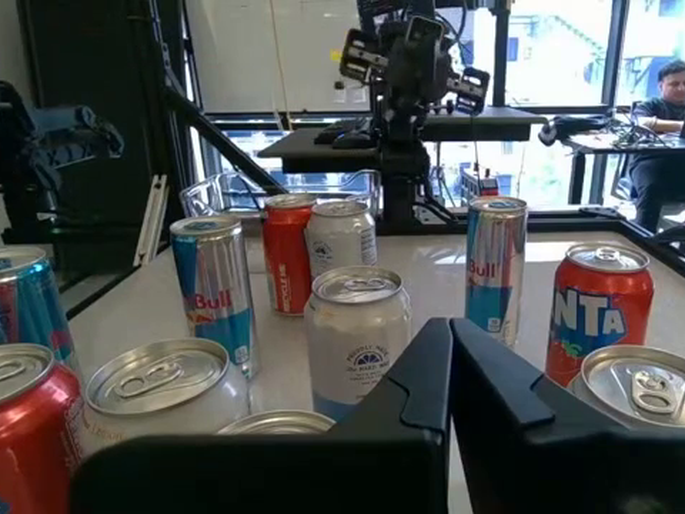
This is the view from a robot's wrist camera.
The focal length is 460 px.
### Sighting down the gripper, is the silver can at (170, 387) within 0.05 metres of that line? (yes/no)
No

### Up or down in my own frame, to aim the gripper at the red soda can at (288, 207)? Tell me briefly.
The gripper should go down.

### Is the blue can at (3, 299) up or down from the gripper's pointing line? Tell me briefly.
Move down.

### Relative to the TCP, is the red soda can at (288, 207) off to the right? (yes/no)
No

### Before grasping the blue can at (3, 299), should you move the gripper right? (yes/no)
No

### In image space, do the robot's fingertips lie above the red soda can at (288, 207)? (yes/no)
No.

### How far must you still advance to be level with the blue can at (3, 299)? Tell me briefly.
0.156 metres in the pointing direction.

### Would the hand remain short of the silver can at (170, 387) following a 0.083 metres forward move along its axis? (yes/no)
No

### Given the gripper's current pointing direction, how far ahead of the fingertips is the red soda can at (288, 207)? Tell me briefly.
Around 0.342 metres forward.

